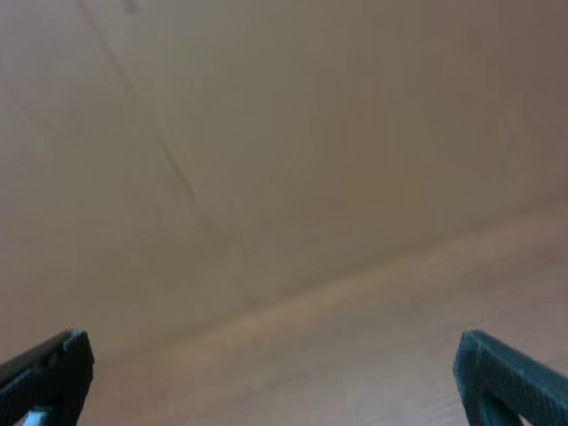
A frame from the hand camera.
(1) Between pixel (146, 334) and pixel (108, 113), which is nearer the lens? Format: JSON
Solution: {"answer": "pixel (108, 113)"}
(2) What distance is pixel (277, 297) from the camera at? Use inches. Format: JSON
Solution: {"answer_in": 28}
(3) How far apart, point to point, are pixel (108, 113) and pixel (277, 297)? Use inches. Format: JSON
Solution: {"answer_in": 17}
(4) For this image, determine the depth of pixel (265, 247). Use inches. Format: JSON
Solution: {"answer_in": 25}
(5) How far is pixel (433, 19) from where the picture was taken? Use inches. Format: JSON
Solution: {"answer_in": 19}
(6) distance from pixel (146, 334) to pixel (265, 247)? Use inches. Format: JSON
Solution: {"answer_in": 12}
